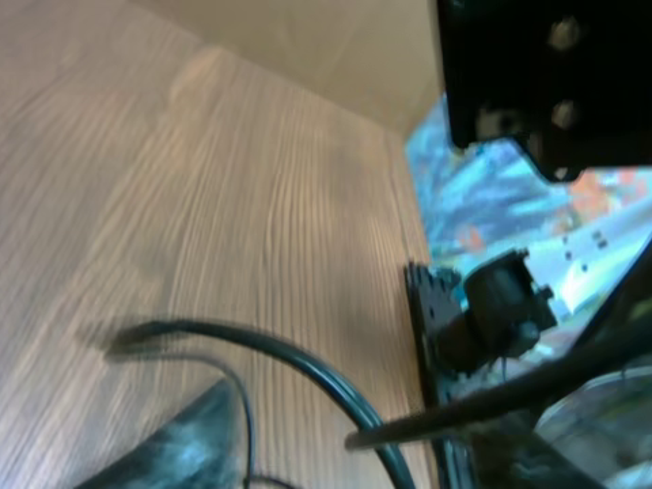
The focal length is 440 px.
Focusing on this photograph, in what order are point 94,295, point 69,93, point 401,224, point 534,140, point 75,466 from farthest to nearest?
point 401,224, point 69,93, point 94,295, point 75,466, point 534,140

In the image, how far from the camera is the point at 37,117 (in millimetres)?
491

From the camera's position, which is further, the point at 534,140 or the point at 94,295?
the point at 94,295

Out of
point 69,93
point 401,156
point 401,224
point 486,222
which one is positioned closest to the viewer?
point 69,93

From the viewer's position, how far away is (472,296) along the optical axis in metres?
0.44

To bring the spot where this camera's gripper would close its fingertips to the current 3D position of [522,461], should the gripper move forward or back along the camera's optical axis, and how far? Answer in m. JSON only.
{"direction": "back", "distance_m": 0.030}

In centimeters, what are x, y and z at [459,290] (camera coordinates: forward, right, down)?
(60.7, 18.8, 6.4)

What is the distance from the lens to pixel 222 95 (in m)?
0.69

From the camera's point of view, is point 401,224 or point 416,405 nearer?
point 416,405

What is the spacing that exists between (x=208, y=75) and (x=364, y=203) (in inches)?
12.71

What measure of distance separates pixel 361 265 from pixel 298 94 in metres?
0.40

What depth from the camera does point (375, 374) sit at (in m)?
0.47

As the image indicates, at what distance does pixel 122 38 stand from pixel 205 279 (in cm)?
43.8

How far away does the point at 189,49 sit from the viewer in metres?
0.74

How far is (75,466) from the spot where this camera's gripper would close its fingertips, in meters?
0.29

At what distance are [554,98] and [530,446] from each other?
0.312 ft

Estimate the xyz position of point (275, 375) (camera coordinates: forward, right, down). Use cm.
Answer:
(41.8, -4.7, 12.3)

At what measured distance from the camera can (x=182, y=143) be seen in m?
0.57

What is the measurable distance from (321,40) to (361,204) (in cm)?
33.6

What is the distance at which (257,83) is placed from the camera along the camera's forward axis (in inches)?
30.48

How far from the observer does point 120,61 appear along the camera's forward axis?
629 millimetres

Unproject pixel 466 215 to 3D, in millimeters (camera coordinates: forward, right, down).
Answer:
(1132, 369, -76)

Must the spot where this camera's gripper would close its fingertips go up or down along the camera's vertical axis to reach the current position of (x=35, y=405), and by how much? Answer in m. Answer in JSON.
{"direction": "down", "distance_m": 0.078}

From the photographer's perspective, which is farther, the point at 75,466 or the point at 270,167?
the point at 270,167

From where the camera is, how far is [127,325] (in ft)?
1.26

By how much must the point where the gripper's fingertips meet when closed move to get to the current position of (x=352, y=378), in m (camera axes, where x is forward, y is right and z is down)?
(0.361, 0.022, 0.105)

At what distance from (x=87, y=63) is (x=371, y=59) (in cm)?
47.0
